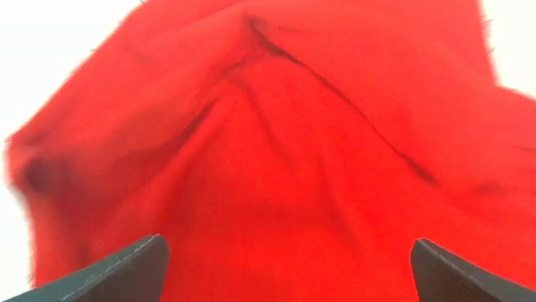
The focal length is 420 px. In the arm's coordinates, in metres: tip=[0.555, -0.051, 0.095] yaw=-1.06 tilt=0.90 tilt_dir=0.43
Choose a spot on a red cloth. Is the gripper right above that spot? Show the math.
Red cloth: at (299, 117)
Going straight down, the gripper lands at: (273, 232)
Offset right in the picture ≈ 0.015 m
Offset up in the picture ≈ 0.064 m
Picture right, in the arm's axes = (cos(yaw), sin(yaw)) = (cos(-1.06), sin(-1.06)) = (0.489, -0.872)
Picture up, in the arm's axes = (-sin(yaw), cos(yaw)) = (0.872, 0.489)
Move = offset right × picture right + offset up × picture up = 0.015 × (0.489, -0.872) + 0.064 × (0.872, 0.489) = (0.063, 0.018) m
New position = tip + move = (0.555, -0.051) + (0.063, 0.018) = (0.618, -0.033) m
Distance to move = √(0.063² + 0.018²) = 0.066 m
Lined up (within 0.02 m)? 0.066 ≥ 0.02, so no
